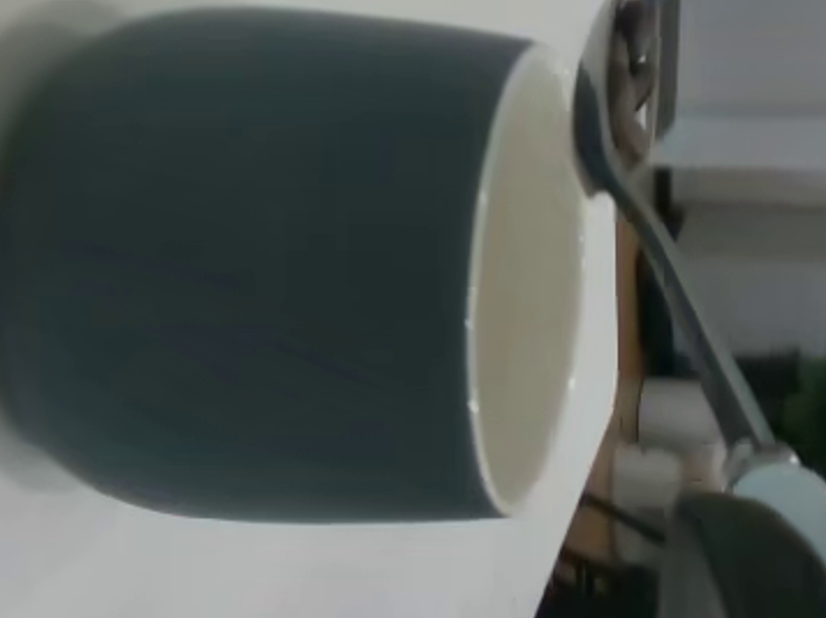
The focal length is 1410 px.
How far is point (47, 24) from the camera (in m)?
0.267
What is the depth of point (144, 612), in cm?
31.9
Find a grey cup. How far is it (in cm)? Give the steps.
Location: (257, 295)
Edge pixels: (264, 522), (288, 11)
Size in the image = √((288 - 264)² + (522 - 11)²) = 512 px
Actual size ≈ 8.6 cm
Depth = focal length · actual size / size in the image = 1410 · 8.6 / 512 = 23.7 cm
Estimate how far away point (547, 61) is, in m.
0.236
